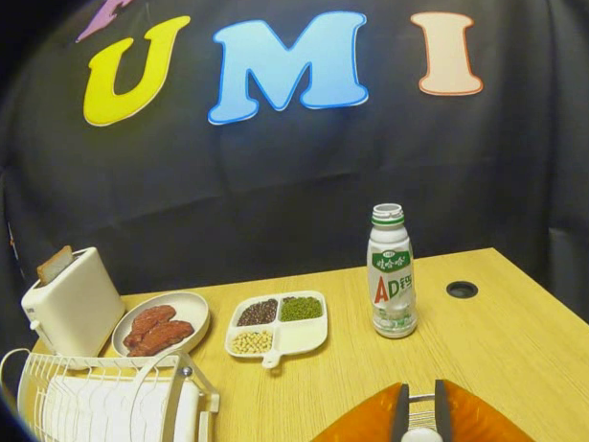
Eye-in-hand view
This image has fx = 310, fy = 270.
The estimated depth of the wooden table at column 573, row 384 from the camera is 177 millimeters.
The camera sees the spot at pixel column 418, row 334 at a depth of 361 millimeters.
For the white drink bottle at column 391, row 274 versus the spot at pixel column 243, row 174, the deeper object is the spot at pixel column 243, row 174.
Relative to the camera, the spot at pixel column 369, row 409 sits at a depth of 105 millimeters.
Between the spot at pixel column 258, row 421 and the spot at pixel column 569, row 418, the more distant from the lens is the spot at pixel column 258, row 421.
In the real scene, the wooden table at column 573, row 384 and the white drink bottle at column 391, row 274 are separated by 250 millimeters, point to point.
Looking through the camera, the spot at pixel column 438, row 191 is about 681 millimeters away.
